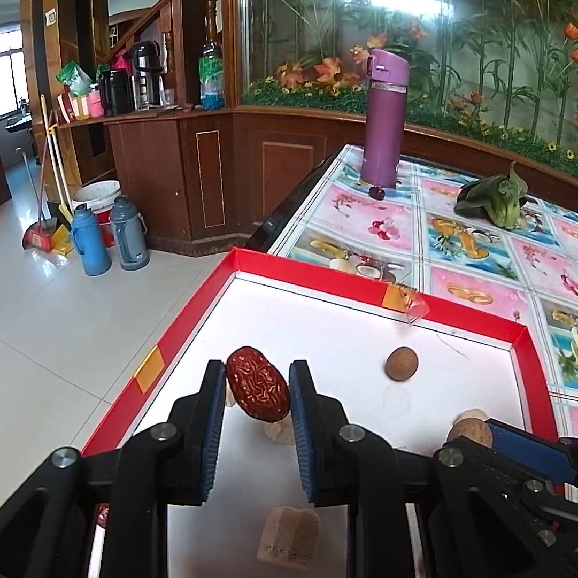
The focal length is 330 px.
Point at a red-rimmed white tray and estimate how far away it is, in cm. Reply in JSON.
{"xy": [289, 308], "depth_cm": 24.8}
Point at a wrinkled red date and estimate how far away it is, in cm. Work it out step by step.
Position in the image: (256, 383)
Opposite edges: (233, 352), (280, 419)
Size in pixels = √((280 - 233)² + (419 - 352)²) = 82 px
True size ≈ 3.0 cm
Depth = focal length × true size / size in pixels = 330 × 3.0 / 82 = 12.1 cm
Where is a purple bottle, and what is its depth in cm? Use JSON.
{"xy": [387, 72], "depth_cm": 37.2}
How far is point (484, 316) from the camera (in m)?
0.213
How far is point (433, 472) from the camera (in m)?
0.061
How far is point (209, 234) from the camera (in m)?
1.605
